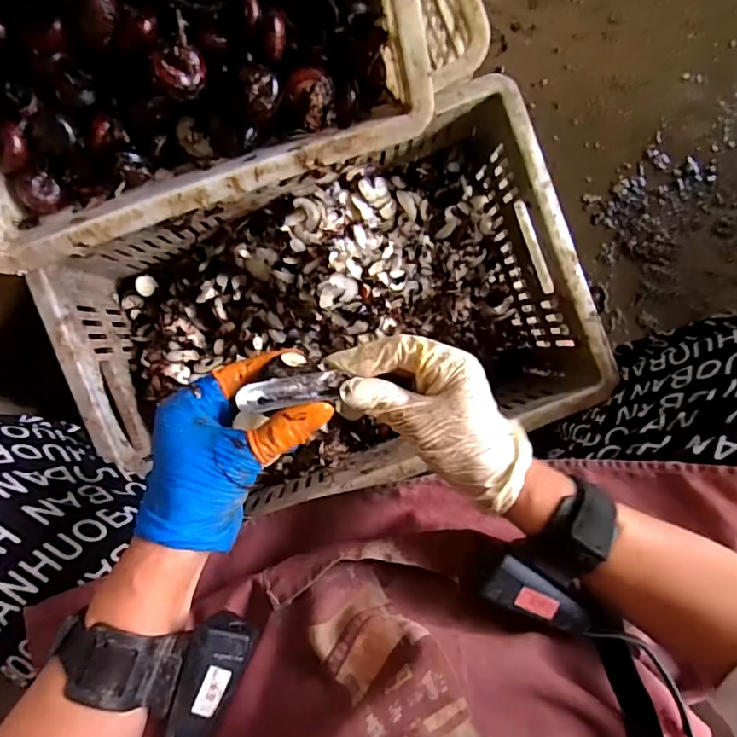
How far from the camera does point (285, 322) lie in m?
0.55

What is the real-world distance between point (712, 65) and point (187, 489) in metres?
0.91

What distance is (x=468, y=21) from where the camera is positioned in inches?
17.88

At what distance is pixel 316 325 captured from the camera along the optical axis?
1.774ft

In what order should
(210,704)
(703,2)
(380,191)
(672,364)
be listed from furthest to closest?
(703,2) → (380,191) → (672,364) → (210,704)

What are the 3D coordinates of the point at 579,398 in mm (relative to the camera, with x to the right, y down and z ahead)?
(196, 28, 483)

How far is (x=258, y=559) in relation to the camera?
0.39 m

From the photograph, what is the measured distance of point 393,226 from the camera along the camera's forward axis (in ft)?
1.79

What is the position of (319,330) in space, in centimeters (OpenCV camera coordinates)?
(-5.2, -4.0, 54.8)

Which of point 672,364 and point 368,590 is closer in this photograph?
point 368,590

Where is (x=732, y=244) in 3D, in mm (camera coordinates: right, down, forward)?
(530, -181, 759)

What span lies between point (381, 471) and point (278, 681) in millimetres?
193

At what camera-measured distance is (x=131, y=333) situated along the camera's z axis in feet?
1.94

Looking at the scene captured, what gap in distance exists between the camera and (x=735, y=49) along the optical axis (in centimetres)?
75.0

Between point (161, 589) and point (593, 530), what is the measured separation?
234 mm

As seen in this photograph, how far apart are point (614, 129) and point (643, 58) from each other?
108mm

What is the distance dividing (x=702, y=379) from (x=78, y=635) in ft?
1.47

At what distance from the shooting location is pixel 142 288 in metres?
0.59

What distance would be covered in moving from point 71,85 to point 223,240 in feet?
0.65

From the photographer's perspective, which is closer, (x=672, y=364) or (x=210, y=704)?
(x=210, y=704)

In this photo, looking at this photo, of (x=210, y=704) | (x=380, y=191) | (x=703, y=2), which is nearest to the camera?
(x=210, y=704)

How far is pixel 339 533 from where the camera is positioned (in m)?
0.42
